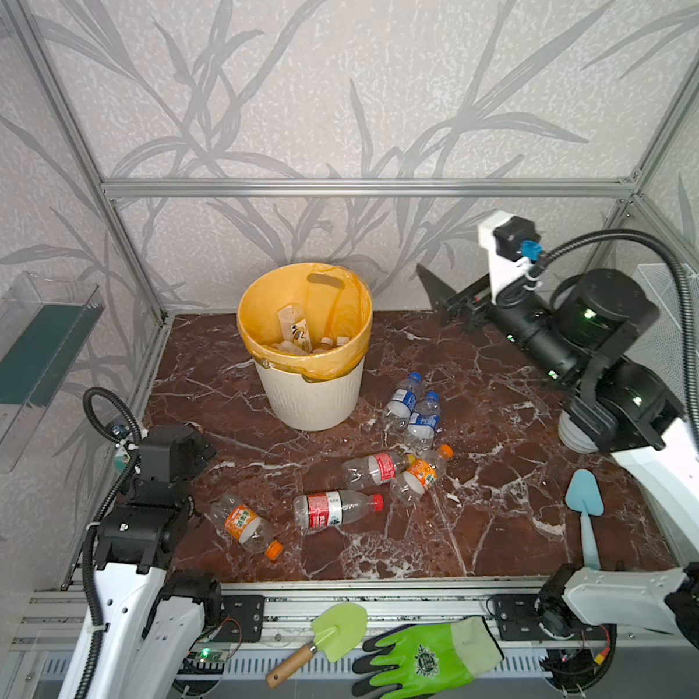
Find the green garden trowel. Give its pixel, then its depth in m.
(338, 628), 0.732 m
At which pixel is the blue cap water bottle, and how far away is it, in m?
(403, 402), 0.974 m
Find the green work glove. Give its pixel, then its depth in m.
(430, 660), 0.696 m
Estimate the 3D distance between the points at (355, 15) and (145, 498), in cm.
83.7
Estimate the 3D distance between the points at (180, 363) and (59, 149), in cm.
52.6
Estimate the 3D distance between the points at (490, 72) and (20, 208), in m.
0.889
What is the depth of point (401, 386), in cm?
101.7
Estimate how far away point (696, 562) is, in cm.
48.4
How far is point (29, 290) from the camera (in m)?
0.778
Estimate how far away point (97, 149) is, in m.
0.904
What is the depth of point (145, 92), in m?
0.826
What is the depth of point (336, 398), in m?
0.897
